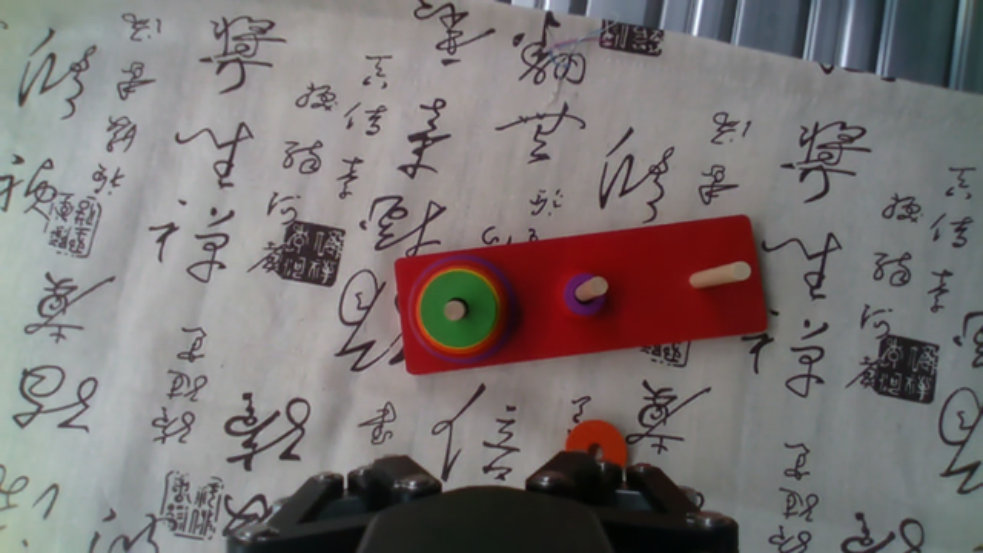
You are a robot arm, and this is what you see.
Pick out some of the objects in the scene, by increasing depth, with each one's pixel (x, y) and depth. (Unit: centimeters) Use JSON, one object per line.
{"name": "green ring", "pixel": [484, 311], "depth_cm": 30.9}
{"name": "purple ring", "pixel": [582, 309], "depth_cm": 33.0}
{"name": "orange ring", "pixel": [587, 435], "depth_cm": 34.0}
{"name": "red wooden peg board", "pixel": [650, 300], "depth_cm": 34.1}

